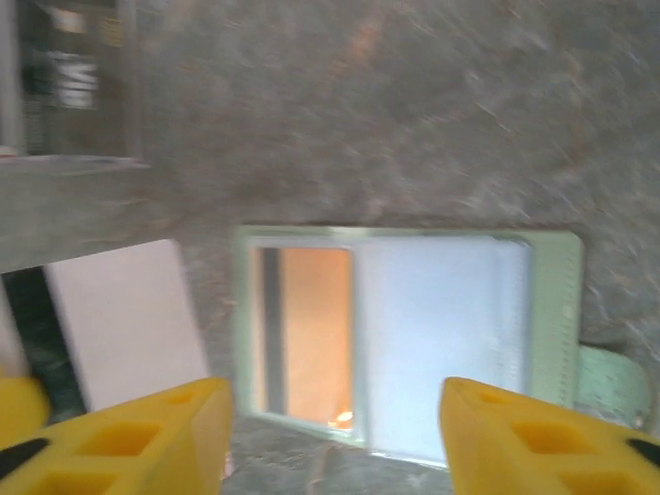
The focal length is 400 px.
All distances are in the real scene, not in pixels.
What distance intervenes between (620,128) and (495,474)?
12.7 centimetres

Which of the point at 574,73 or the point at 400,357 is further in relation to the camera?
the point at 400,357

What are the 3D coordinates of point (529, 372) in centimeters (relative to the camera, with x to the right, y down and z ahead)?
(7.3, 4.8, 15.0)

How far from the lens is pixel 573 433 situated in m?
0.067

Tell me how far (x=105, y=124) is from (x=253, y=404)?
0.182m

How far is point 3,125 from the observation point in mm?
231

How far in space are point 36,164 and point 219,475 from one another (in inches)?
9.36

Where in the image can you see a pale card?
[129,321]

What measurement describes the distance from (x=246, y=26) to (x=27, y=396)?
18.5cm

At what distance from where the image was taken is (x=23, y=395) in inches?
4.51

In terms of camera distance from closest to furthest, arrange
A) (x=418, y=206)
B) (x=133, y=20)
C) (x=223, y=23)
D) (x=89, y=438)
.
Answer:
(x=89, y=438)
(x=418, y=206)
(x=223, y=23)
(x=133, y=20)

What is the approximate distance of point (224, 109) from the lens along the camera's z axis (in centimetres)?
21.7

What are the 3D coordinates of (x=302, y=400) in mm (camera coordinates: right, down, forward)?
(-16, 77, 199)

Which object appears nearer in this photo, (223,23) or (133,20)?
(223,23)

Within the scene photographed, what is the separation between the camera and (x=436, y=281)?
0.536 ft

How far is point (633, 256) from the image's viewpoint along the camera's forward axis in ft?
0.451

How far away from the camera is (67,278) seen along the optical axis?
12.2 centimetres

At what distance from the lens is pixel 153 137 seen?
24.5cm
